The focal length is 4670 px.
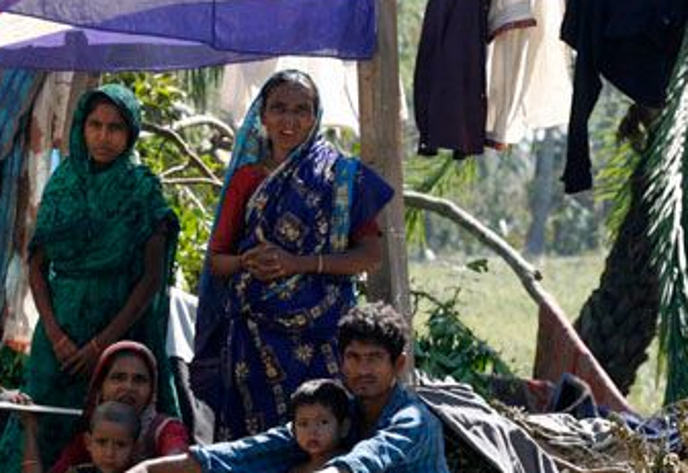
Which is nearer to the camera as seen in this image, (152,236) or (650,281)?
(152,236)

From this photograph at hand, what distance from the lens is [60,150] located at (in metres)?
18.5

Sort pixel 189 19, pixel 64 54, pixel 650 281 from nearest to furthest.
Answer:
pixel 189 19 < pixel 64 54 < pixel 650 281

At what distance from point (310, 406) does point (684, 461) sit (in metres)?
6.82

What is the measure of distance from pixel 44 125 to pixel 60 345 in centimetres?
334

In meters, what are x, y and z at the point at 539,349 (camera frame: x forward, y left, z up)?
(21.62, -0.90, -0.52)

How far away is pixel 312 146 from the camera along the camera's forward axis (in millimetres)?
14848

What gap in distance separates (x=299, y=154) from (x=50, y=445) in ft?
4.04

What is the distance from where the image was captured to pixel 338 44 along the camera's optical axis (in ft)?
48.9

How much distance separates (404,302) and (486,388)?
6209 millimetres

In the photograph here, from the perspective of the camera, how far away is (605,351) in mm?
26210

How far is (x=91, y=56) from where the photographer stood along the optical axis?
17690 millimetres

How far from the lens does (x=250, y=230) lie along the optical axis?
1497 cm

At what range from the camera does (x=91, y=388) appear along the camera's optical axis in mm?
14381

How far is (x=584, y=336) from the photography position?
26.2 metres

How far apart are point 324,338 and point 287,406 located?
244 millimetres

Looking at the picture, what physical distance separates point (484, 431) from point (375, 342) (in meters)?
4.54

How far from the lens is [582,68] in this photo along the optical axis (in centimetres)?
1597

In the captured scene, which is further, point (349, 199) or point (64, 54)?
point (64, 54)

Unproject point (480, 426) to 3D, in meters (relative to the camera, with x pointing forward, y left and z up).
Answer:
(17.20, -0.50, -0.70)

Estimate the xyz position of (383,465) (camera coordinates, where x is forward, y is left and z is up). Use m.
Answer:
(12.00, -0.10, -0.59)

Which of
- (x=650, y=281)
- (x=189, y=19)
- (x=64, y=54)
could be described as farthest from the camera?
(x=650, y=281)

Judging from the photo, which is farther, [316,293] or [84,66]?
[84,66]
